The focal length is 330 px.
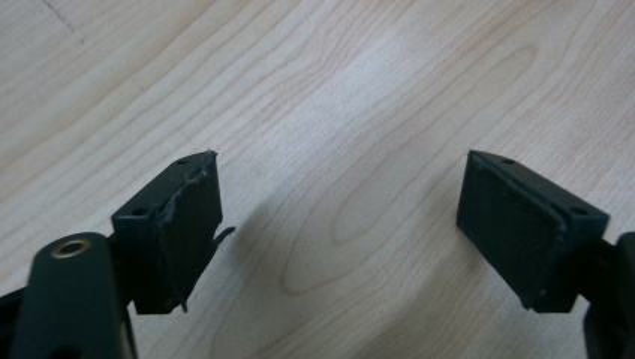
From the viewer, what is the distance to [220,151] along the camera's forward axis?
0.120 meters

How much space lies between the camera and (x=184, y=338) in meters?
0.098

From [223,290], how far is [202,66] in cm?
9.1

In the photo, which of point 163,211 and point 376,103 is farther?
point 376,103

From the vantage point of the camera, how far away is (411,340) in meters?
0.092

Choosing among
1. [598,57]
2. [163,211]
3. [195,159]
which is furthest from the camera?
[598,57]

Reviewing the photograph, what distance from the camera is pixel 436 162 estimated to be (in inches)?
4.31

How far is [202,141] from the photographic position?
122mm

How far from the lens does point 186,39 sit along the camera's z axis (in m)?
0.142

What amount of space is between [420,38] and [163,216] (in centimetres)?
11.5

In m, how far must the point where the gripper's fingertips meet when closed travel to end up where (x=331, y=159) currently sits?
0.011

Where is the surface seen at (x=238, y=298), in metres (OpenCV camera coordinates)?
(-0.024, 0.037, 0.101)

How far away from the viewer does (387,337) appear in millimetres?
92

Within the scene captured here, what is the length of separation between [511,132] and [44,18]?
0.704ft

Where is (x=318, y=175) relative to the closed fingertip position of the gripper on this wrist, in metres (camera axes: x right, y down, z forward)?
(-0.010, -0.003, 0.001)

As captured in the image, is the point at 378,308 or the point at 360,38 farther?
the point at 360,38

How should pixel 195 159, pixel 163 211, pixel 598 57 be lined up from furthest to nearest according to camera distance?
pixel 598 57 > pixel 195 159 > pixel 163 211

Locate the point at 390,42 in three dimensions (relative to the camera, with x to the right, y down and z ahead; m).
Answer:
(0.029, -0.055, 0.129)

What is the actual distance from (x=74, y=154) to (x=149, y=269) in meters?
0.090

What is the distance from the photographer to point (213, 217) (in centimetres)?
9.3

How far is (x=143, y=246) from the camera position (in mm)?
65

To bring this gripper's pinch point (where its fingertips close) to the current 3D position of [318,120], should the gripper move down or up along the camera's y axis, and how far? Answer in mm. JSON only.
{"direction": "up", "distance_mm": 24}

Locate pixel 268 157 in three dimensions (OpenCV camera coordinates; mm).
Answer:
(-17, -8, 117)

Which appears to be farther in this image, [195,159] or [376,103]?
[376,103]

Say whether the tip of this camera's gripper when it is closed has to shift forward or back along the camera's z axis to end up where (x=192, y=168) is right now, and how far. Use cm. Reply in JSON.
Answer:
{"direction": "back", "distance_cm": 2.8}

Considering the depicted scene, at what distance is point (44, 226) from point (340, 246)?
0.107 metres

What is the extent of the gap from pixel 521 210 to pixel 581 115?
0.067 meters
